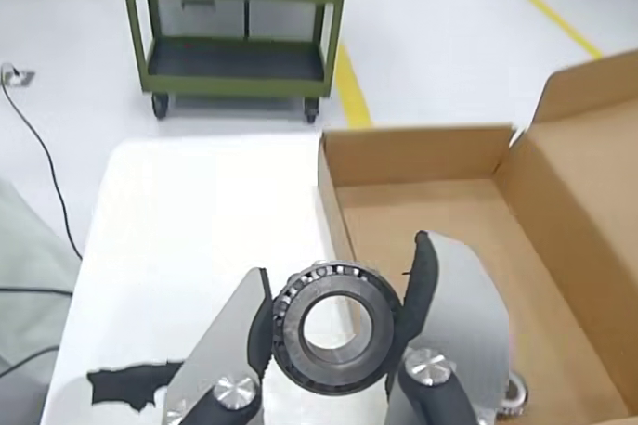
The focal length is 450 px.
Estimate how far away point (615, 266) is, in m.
0.351
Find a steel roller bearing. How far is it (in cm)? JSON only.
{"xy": [349, 369], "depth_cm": 12.1}
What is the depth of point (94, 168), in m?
1.272
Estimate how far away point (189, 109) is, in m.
1.496
